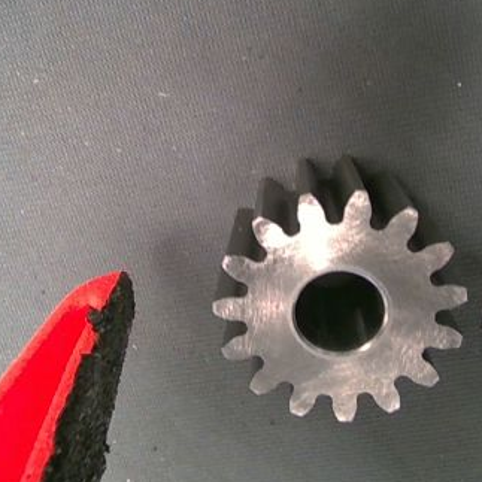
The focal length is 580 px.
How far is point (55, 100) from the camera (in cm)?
11.2
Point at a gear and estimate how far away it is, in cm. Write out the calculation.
Location: (337, 302)
Endpoints: (257, 207), (400, 375)
Size in the image = sqrt((400 - 257)^2 + (375 - 207)^2) = 221 px
Physical size: about 3.8 cm
Distance from the camera = focal length * physical size / size in the image = 580 * 3.8 / 221 = 10.0 cm
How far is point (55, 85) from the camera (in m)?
0.11
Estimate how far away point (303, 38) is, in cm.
10.8
